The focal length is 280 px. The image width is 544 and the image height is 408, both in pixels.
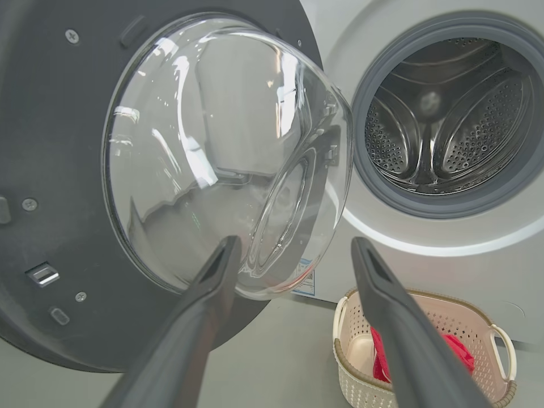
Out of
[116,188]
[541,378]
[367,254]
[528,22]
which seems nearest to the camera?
[367,254]

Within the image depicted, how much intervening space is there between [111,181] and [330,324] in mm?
610

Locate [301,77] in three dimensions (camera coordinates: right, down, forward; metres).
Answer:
(0.031, -0.127, 0.283)

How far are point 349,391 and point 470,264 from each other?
0.336m

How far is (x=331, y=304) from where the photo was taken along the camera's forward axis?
715 mm

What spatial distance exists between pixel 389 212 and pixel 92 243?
501 millimetres

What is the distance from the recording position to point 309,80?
11.36 inches

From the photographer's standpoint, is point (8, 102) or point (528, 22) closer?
point (8, 102)

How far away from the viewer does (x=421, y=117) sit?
30.22 inches

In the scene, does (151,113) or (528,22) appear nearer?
(151,113)

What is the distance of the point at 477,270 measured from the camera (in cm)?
49.9

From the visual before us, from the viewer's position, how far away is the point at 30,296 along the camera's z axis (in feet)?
0.571

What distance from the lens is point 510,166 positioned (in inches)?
17.36

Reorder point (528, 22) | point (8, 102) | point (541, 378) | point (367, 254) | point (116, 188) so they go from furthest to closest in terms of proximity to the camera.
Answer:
1. point (541, 378)
2. point (528, 22)
3. point (116, 188)
4. point (8, 102)
5. point (367, 254)

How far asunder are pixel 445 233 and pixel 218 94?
50.0cm

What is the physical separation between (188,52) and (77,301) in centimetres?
19.4

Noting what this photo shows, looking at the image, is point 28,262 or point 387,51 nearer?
point 28,262

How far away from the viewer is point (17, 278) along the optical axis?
168mm

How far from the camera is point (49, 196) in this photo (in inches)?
6.96

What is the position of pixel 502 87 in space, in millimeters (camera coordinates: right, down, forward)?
(569, -291, 623)

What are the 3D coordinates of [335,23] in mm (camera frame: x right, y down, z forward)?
(100, -281, 431)

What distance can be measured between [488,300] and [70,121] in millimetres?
715

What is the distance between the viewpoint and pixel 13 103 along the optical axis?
0.157 m
